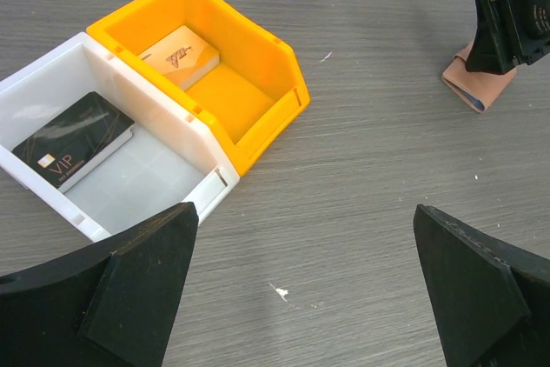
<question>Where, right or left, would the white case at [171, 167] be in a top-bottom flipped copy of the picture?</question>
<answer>left</answer>
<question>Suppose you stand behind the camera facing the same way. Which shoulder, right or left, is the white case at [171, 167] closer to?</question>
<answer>left</answer>
